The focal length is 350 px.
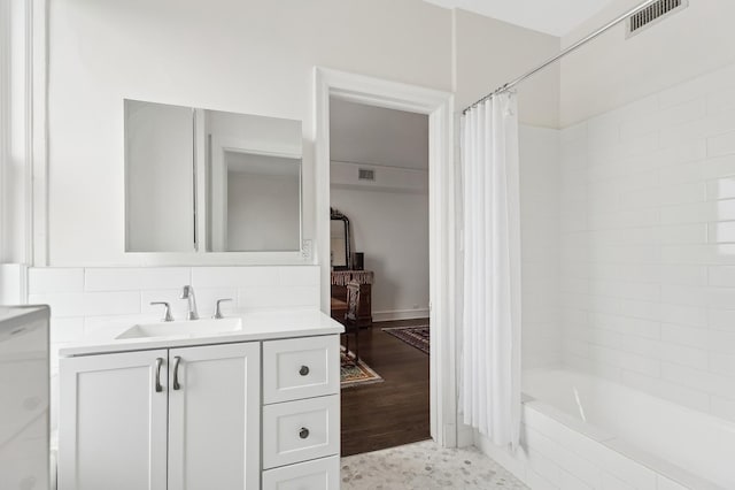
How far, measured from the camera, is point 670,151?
1.95m

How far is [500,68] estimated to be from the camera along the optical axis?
2.43 meters

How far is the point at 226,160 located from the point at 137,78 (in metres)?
0.53

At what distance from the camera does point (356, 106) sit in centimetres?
356

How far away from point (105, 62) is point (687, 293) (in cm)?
316

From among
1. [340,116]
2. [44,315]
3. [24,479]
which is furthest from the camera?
[340,116]

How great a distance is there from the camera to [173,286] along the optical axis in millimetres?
1672

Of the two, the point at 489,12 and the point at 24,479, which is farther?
the point at 489,12

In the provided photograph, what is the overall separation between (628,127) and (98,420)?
3.03m

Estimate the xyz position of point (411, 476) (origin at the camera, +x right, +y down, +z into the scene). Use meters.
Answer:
(0.24, 1.28, 1.92)

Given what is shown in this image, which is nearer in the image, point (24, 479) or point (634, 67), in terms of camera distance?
point (24, 479)

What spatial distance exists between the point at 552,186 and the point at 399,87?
1397 millimetres

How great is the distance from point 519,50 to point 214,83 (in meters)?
2.08

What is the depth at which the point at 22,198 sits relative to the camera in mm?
1493

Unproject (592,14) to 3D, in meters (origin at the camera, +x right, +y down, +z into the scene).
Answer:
(1.53, -1.57, 2.37)

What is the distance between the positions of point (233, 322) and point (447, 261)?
1339 millimetres

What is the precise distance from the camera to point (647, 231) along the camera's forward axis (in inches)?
81.5

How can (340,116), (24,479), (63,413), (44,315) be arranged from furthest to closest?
(340,116) → (63,413) → (44,315) → (24,479)

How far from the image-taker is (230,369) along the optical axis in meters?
1.31

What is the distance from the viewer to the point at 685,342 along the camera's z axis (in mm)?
1876

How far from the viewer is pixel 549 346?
257 centimetres

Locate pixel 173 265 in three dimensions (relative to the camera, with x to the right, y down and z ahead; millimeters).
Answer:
(-945, 98, 1696)

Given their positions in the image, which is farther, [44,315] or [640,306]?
[640,306]
